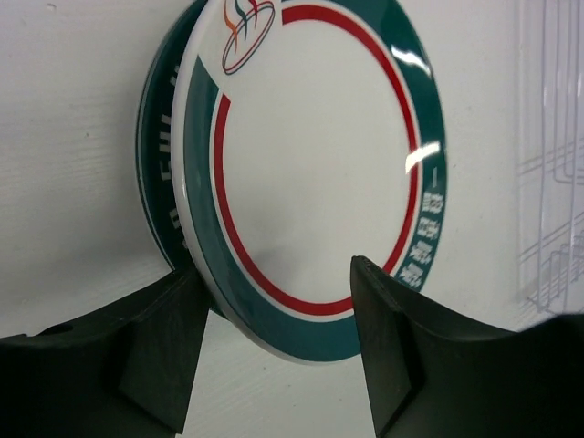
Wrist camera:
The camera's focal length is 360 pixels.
(1) Forward gap along the tool axis between gripper tips and the dish rack at (550, 169)?
A) 7.0 centimeters B) 13.1 centimeters C) 24.4 centimeters
Solution: C
(2) How far left or right should I steer the arm to line up with the dish rack at (550, 169)?
A) left 32.1 centimeters B) right 32.1 centimeters
Solution: B
